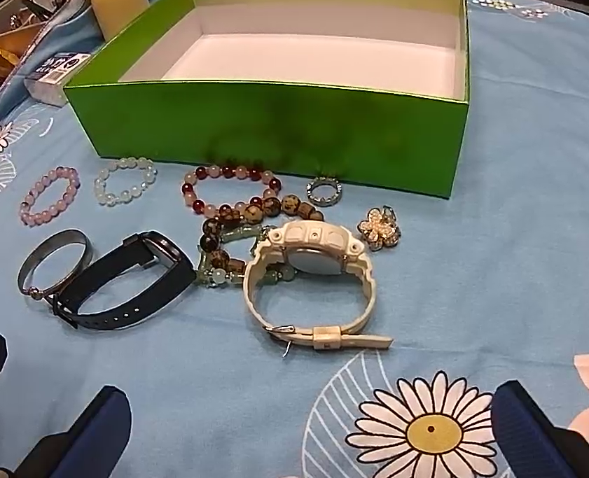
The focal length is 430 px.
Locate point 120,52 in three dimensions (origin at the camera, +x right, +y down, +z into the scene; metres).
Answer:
(-0.148, -0.159, 0.321)

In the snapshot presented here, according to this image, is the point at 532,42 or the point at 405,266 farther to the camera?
the point at 532,42

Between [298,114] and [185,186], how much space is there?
3.71 inches

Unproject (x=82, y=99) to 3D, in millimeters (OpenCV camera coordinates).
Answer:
(-154, -103, 274)

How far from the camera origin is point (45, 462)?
0.070 m

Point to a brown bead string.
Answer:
(251, 216)

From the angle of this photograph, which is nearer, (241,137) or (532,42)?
(241,137)

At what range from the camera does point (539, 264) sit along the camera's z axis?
0.727ft

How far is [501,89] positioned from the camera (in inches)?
12.78

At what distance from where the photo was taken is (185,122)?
0.881ft

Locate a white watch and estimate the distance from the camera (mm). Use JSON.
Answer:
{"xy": [313, 275], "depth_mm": 236}

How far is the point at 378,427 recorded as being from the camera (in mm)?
180

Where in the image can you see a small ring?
(323, 191)

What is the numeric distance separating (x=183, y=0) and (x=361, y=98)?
11.00 inches

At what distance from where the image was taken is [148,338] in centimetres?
22.3

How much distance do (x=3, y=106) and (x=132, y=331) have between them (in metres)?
0.369

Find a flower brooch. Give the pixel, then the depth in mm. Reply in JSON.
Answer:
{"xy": [377, 227], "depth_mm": 236}

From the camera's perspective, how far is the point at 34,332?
23.3cm

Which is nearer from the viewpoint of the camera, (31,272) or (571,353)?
(571,353)

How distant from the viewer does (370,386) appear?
194 millimetres

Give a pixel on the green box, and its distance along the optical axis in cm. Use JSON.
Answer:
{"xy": [264, 124], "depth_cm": 25.3}

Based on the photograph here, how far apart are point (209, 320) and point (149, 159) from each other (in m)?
0.150
